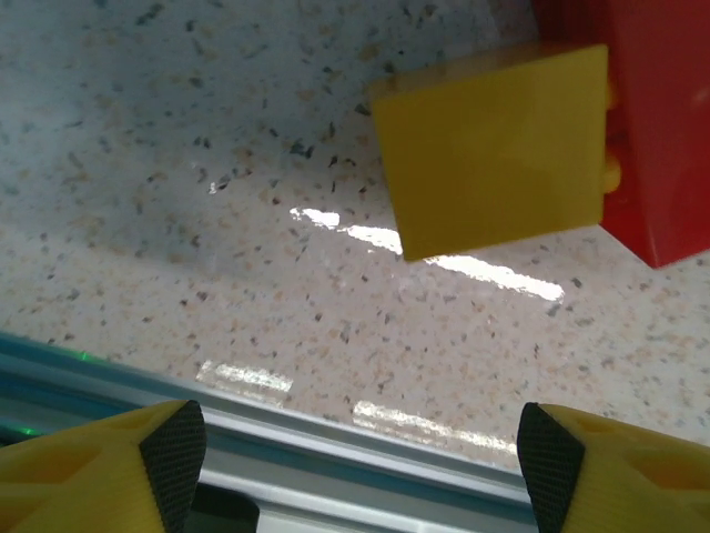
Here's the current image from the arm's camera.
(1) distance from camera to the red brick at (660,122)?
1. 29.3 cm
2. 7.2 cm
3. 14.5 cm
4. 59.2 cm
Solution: 2
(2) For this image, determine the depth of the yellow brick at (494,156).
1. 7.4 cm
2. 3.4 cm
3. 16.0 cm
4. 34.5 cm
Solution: 1
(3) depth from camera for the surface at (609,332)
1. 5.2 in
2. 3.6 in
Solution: 1
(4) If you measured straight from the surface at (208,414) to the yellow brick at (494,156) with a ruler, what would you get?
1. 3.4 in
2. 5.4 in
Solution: 2
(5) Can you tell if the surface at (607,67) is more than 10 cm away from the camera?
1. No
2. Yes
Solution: 1
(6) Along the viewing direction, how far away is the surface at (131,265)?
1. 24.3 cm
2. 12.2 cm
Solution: 2
